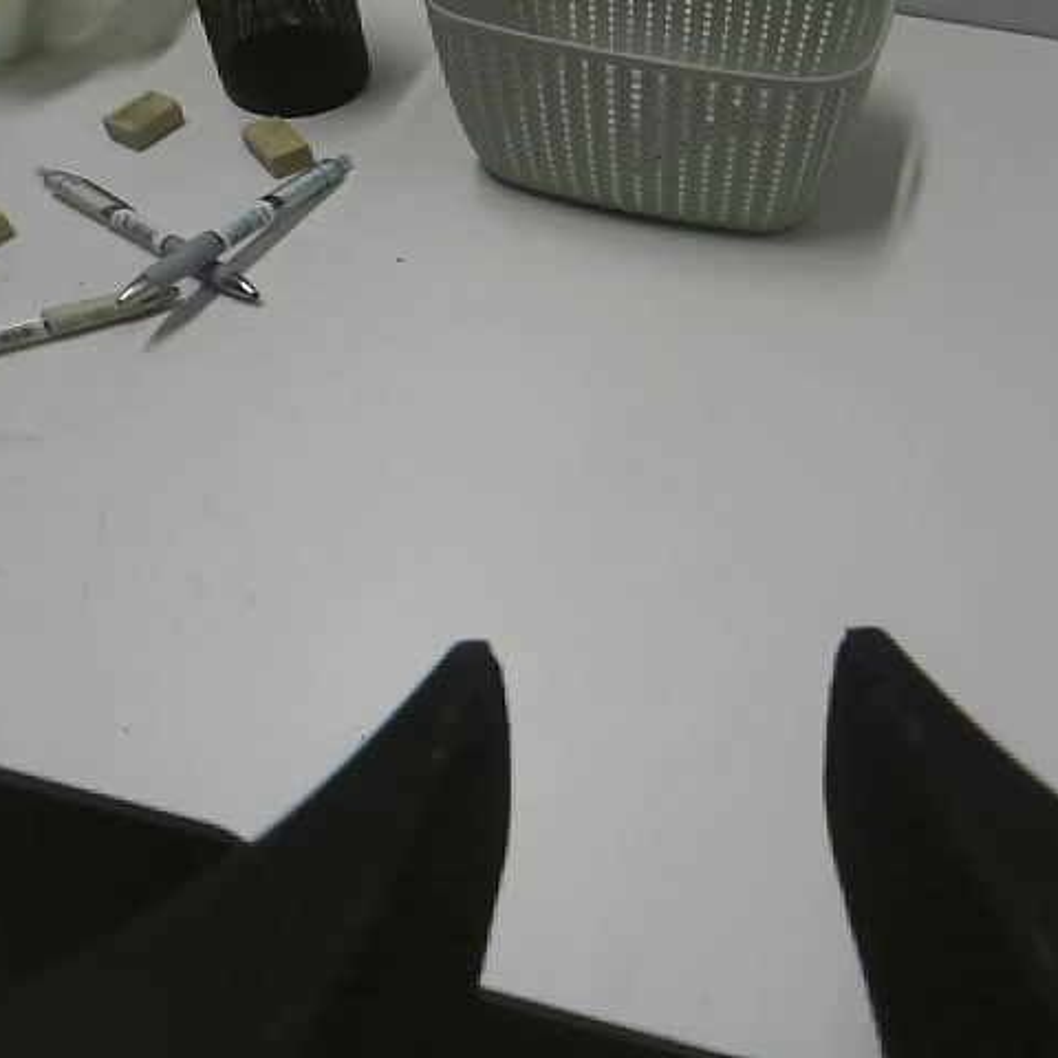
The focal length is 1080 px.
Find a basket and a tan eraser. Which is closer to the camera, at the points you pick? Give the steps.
Basket: pixel (695, 111), depth ≈ 47.1 cm
Tan eraser: pixel (270, 137), depth ≈ 54.3 cm
Depths: 47.1 < 54.3
Closer to the camera: basket
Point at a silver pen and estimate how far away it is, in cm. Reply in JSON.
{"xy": [73, 318], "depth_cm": 46.7}
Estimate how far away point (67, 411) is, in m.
0.44
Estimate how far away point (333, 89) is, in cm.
57.6
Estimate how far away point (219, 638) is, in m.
0.38
